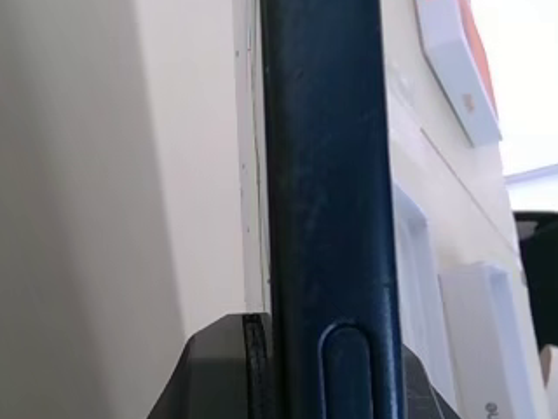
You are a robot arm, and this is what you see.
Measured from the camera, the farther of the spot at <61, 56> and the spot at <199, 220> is the spot at <199, 220>.
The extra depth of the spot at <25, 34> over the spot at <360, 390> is 7 cm.
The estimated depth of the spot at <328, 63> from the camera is 6 cm.
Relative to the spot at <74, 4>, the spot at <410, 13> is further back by 35 cm.
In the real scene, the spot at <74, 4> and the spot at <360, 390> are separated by 12 cm, point to point.
